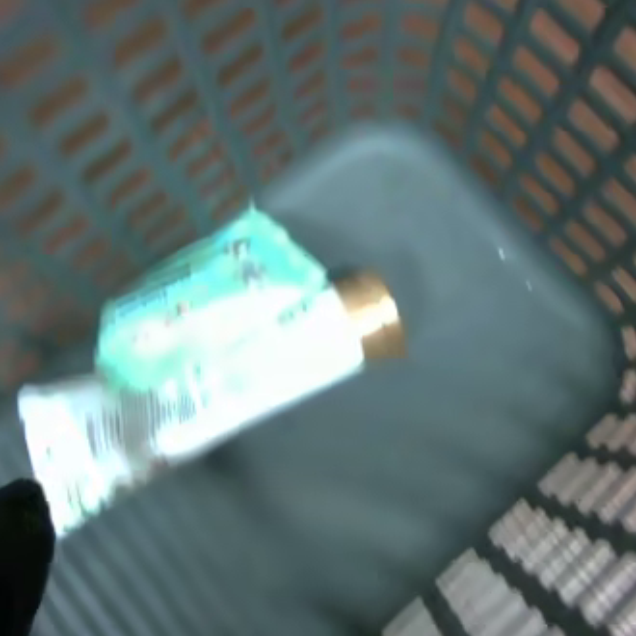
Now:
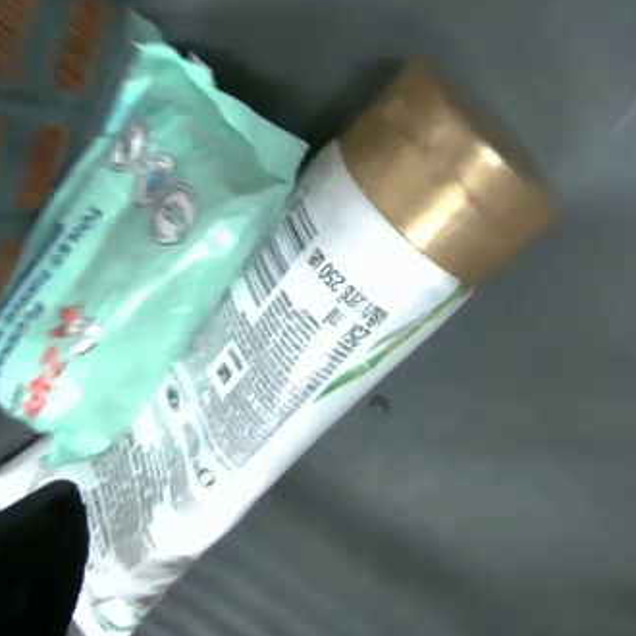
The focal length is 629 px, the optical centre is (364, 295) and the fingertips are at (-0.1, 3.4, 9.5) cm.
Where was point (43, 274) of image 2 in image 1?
[172, 280]
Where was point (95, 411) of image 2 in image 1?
[161, 361]
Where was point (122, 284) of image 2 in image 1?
[216, 301]
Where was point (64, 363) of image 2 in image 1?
[169, 326]
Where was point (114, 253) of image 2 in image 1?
[218, 286]
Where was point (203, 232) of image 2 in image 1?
[270, 292]
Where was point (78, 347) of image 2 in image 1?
[180, 322]
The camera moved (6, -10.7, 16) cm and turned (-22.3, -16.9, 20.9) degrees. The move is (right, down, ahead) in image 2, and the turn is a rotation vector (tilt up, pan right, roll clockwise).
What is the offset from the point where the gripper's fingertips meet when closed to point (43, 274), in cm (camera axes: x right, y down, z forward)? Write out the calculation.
Match in image 1: (172, 280)
Lens distortion: small
With the camera's turn undone = (172, 280) rotated by (22.3, 16.9, -20.9) degrees = (317, 71)
Disparity in x = 317 − 43 = 274 px
Pixels from centre = 317 − 364 = -47 px
Depth = (focal length × move right − pixels from centre × move ahead) ÷ disparity = (629 × 6 − (-47) × 16) ÷ 274 = (3774 − (-752)) ÷ 274 = 4526 ÷ 274 = 16.5 cm
Right of the camera = (x − centre x) × depth ÷ focal length = (43 − 364) × 16.5 ÷ 629 = -8.4 cm
Down from the camera = (y − centre y) × depth ÷ focal length = (274 − 295) × 16.5 ÷ 629 = -0.6 cm
From the fingertips = (right, down, depth) − fingertips = (-8.4, -0.6, 16.5) − (-0.1, 3.4, 9.5) = (-8.3, -4.0, 7.0) cm
Between the fingers? no
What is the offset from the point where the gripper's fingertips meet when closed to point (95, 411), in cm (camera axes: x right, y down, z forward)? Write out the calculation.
Match in image 1: (161, 361)
Lens distortion: small
With the camera's turn undone = (161, 361) rotated by (22.3, 16.9, -20.9) degrees = (341, 152)
Disparity in y = 152 − 411 = -259 px
Pixels from centre = 152 − 295 = -143 px
Depth = (focal length × move down − pixels from centre × move ahead) ÷ disparity = (629 × (-10.7) − (-143) × 16) ÷ (-259) = (-6730.3 − (-2288)) ÷ (-259) = -4442.3 ÷ (-259) = 17.2 cm
Right of the camera = (x − centre x) × depth ÷ focal length = (95 − 364) × 17.2 ÷ 629 = -7.4 cm
Down from the camera = (y − centre y) × depth ÷ focal length = (411 − 295) × 17.2 ÷ 629 = 3.2 cm
From the fingertips = (right, down, depth) − fingertips = (-7.4, 3.2, 17.2) − (-0.1, 3.4, 9.5) = (-7.3, -0.2, 7.7) cm
Between the fingers? no
